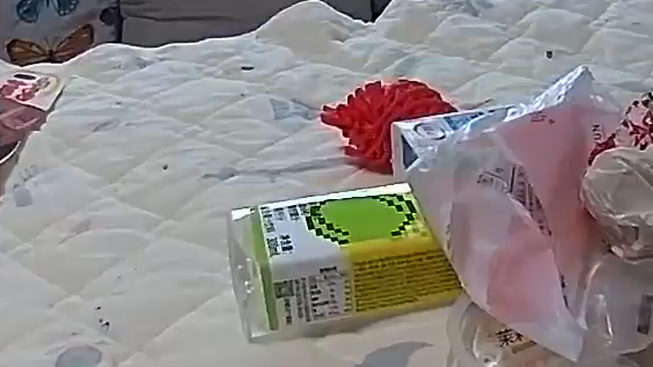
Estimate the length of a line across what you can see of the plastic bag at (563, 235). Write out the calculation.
Actual span ≈ 10.4 cm
Endpoints: (492, 110), (630, 351)
Span in pixels = sqrt((630 - 492)^2 + (351 - 110)^2) = 278 px
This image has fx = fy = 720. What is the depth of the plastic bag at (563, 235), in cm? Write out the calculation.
Depth = focal length * actual span / span in pixels = 720 * 10.4 / 278 = 26.9 cm
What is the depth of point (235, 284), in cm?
32.4
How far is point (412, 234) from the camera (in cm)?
30.9
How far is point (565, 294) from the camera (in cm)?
24.3
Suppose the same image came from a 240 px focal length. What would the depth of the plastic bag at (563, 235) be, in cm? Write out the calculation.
Depth = focal length * actual span / span in pixels = 240 * 10.4 / 278 = 9.0 cm
